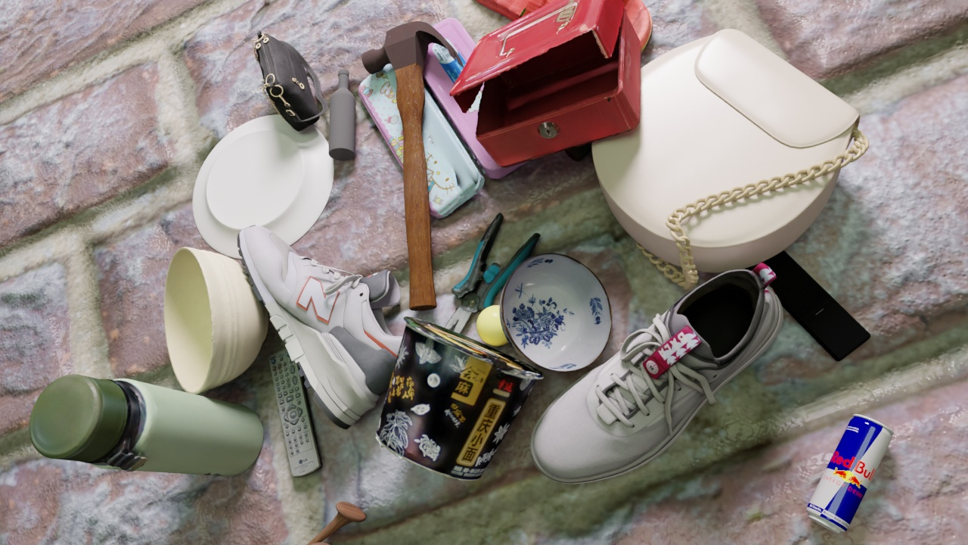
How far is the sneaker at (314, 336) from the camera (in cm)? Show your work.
Edge pixels: (245, 228), (354, 423)
Real size parallel to the image plane ≈ 23.1 cm
Size in the image = sqrt((354 - 245)^2 + (423 - 228)^2) = 223 px
Focal length ≈ 690 px
Distance = focal length * real size / size in the image = 690 * 23.1 / 223 = 71.5 cm
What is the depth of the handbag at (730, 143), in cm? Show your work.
Edge pixels: (797, 67), (653, 263)
Real size parallel to the image plane ≈ 22.4 cm
Size in the image = sqrt((797 - 653)^2 + (263 - 67)^2) = 243 px
Distance = focal length * real size / size in the image = 690 * 22.4 / 243 = 63.6 cm
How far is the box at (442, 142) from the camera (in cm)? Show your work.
Edge pixels: (387, 64), (474, 195)
Real size parallel to the image plane ≈ 17.7 cm
Size in the image = sqrt((474 - 387)^2 + (195 - 64)^2) = 157 px
Distance = focal length * real size / size in the image = 690 * 17.7 / 157 = 77.8 cm
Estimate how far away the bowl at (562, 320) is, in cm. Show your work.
Edge pixels: (556, 253), (556, 371)
Real size parallel to the image plane ≈ 11.2 cm
Size in the image = 371 - 253 = 118 px
Distance = focal length * real size / size in the image = 690 * 11.2 / 118 = 65.5 cm
